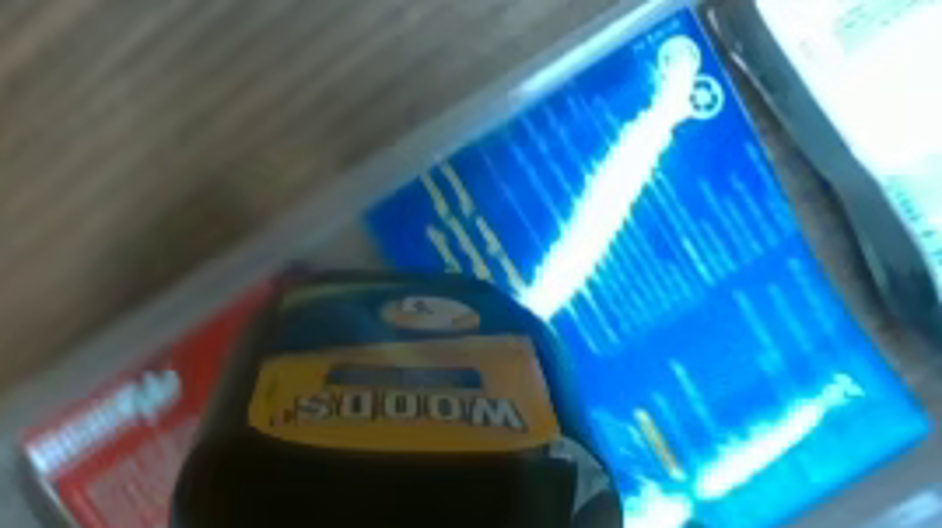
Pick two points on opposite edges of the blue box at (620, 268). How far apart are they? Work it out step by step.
True size: about 10.7 cm
Edge pixels: (521, 109), (779, 521)
Size in pixels = sqrt((779 - 521)^2 + (521 - 109)^2) = 486 px
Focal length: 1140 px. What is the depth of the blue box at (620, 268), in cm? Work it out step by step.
Distance from the camera = focal length * true size / size in pixels = 1140 * 10.7 / 486 = 25.1 cm
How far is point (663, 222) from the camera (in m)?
0.236
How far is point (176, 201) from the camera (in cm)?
27.8
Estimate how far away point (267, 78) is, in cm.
27.2
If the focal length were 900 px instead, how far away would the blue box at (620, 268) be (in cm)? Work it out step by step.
Distance from the camera = focal length * true size / size in pixels = 900 * 10.7 / 486 = 19.8 cm
